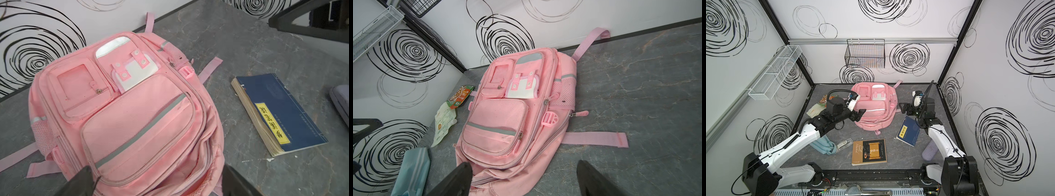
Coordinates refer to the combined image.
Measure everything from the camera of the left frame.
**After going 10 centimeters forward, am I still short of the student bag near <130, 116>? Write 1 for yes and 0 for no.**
1

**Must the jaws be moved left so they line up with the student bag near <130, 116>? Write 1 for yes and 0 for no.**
1

